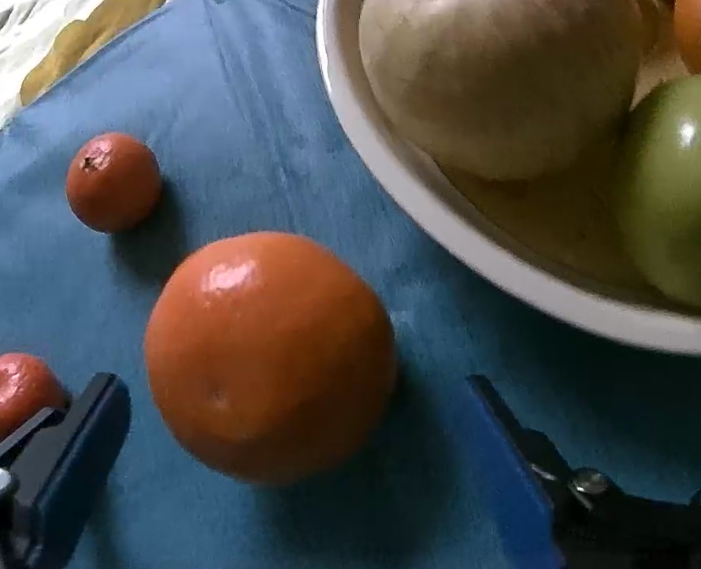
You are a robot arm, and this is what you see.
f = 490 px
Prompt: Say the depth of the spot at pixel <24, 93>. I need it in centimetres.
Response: 52.2 centimetres.

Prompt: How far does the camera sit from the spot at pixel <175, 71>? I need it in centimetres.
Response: 18.6 centimetres.

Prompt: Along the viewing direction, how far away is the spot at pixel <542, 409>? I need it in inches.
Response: 4.7 inches.

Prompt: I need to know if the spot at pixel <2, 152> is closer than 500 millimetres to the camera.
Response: Yep.

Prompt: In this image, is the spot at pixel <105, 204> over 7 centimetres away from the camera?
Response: Yep.

